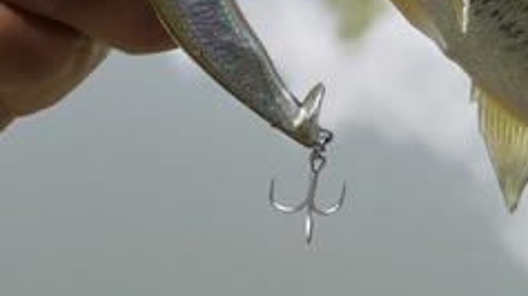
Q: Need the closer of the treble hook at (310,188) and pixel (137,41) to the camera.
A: The treble hook at (310,188) sits closer.
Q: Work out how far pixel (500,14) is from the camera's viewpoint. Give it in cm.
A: Approximately 40.4 centimetres.
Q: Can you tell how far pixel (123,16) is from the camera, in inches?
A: Approximately 18.1 inches.
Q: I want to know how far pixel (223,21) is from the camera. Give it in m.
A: I'd say 0.337 metres.
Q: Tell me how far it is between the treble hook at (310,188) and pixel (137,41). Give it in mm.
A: 121 millimetres
